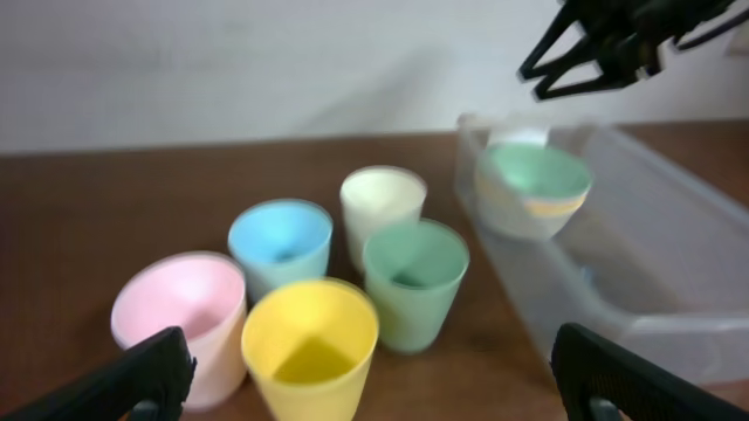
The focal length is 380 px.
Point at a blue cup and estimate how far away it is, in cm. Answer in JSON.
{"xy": [282, 229], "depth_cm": 32.5}
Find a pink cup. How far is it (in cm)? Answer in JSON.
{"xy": [185, 292], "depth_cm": 26.8}
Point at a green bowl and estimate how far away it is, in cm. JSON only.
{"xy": [550, 176], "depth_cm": 45.7}
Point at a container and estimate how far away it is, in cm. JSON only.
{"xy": [638, 270], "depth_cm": 39.0}
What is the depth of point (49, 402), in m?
0.06
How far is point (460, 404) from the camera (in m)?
0.27
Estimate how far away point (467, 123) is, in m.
0.45
